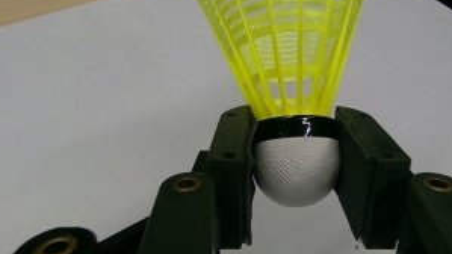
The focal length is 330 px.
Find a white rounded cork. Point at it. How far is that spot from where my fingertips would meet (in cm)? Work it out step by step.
Where the fingertips would meet: at (301, 153), depth ≈ 11.2 cm
White rounded cork: at (297, 171), depth ≈ 8.0 cm
Ahead = object depth - fingertip depth = 8.0 - 11.2 = -3.2 cm
Right of the fingertips ≈ -0.4 cm
Down from the fingertips ≈ 0.3 cm
Straight-line distance = sqrt(ahead^2 + right^2 + down^2) = sqrt((-3.2)^2 + (-0.4)^2 + 0.3^2) = 3.2 cm
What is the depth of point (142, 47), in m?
0.240
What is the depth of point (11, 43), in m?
0.226
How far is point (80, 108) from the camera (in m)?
0.200
